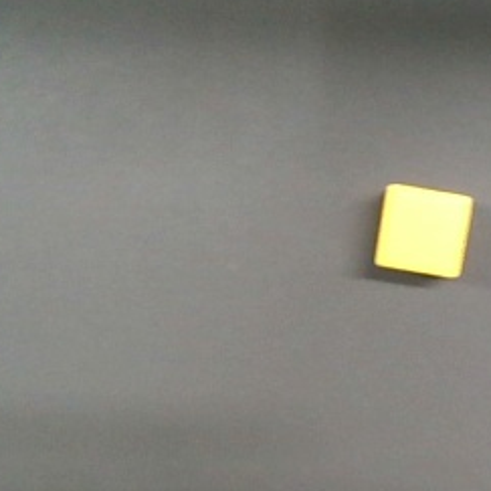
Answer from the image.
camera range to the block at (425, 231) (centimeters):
47.3
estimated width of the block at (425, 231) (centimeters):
5.9
